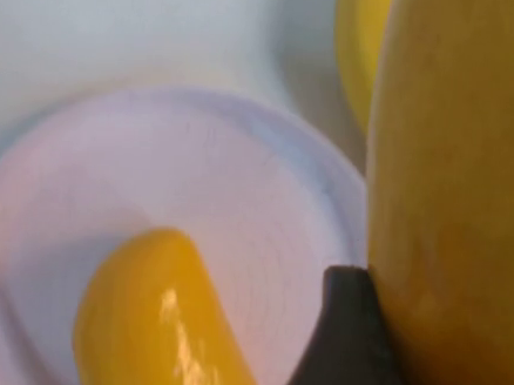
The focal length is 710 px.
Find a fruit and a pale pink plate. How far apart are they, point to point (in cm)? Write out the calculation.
Fruit: at (162, 367), depth ≈ 25.7 cm
Pale pink plate: at (222, 168), depth ≈ 30.2 cm
Difference across the image ≈ 7.5 cm
Depth difference = 30.2 - 25.7 = 4.5 cm
Total distance = √(difference across the image² + depth difference²) = √(7.5² + 4.5²) = 8.7 cm
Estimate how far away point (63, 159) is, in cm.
30.0
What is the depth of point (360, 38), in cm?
26.5
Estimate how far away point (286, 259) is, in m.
0.30
